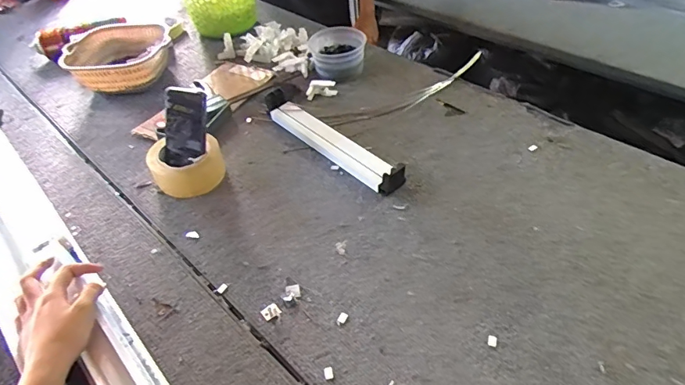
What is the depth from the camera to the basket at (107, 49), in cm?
97.9
